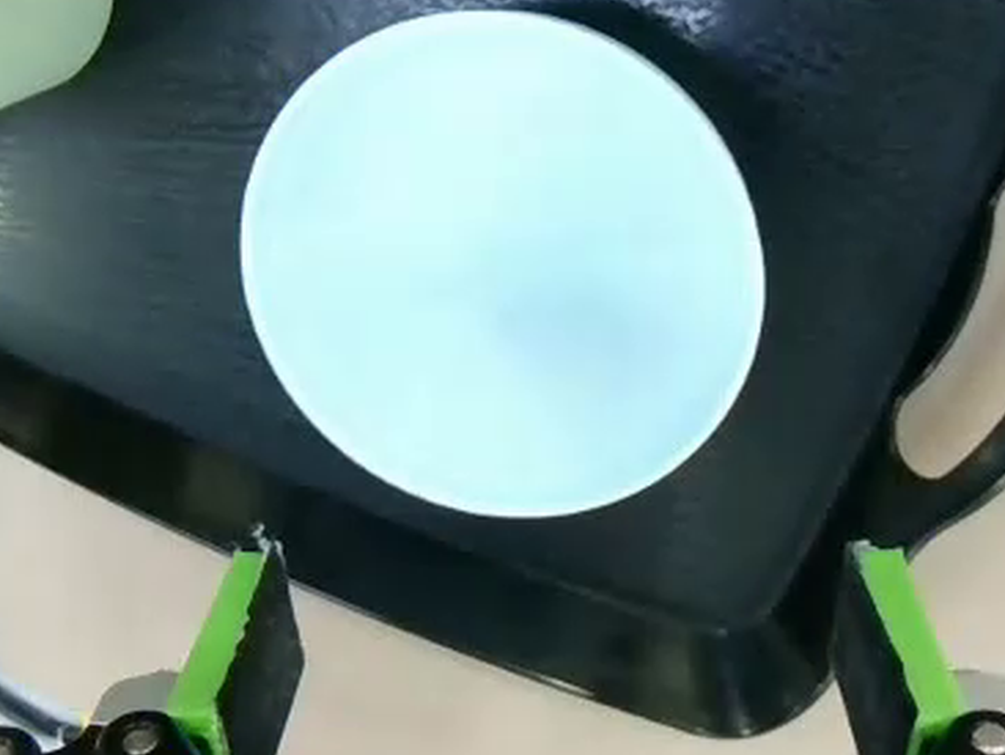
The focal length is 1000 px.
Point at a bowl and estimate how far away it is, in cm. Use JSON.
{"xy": [501, 262], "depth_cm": 20.5}
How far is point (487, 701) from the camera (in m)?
0.325
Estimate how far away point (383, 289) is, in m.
0.212
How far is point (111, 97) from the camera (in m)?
0.270
